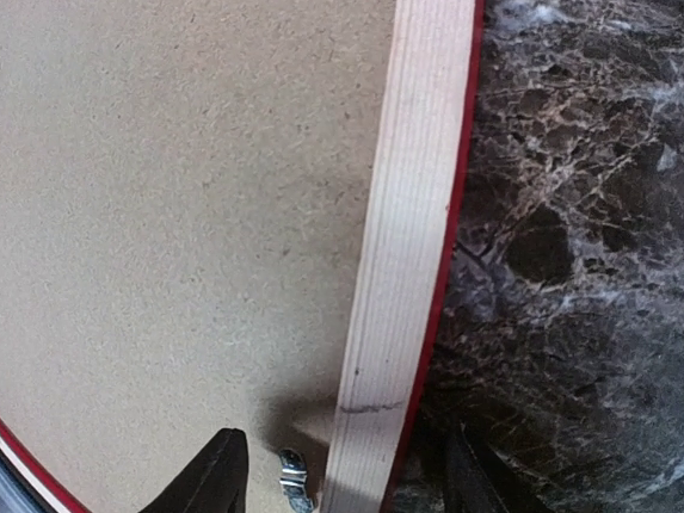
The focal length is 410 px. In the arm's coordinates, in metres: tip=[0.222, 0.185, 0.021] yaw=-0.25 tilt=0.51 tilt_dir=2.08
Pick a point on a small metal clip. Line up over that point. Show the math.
Small metal clip: pixel (295, 468)
Going straight down, the gripper lands at: (347, 446)
Error right in the image ≈ -0.019 m
Error up in the image ≈ -0.016 m
Image right, in the arm's axes = (cos(yaw), sin(yaw)) = (cos(-0.25), sin(-0.25)) = (0.969, -0.247)
Image up, in the arm's axes = (-sin(yaw), cos(yaw)) = (0.247, 0.969)
Move = error right × image right + error up × image up = -0.019 × (0.969, -0.247) + (-0.016) × (0.247, 0.969) = (-0.022, -0.011) m
Target = tip + move = (0.222, 0.185) + (-0.022, -0.011) = (0.200, 0.174) m
Length of the move = √((-0.022)² + (-0.011)²) = 0.025 m
Lined up already (within 0.02 m)? 0.025 ≥ 0.02, so no
